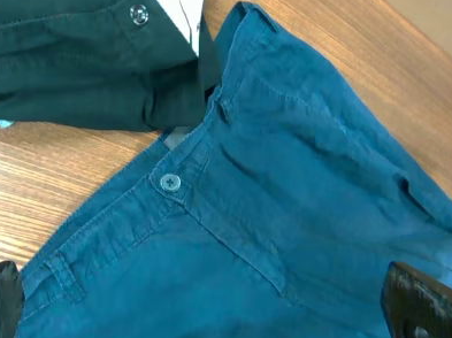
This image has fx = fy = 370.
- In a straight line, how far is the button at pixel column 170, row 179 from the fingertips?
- 24.2cm
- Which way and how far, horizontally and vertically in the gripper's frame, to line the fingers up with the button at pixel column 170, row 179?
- 3.1cm left; 10.1cm down
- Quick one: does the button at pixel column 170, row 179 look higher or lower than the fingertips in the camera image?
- higher
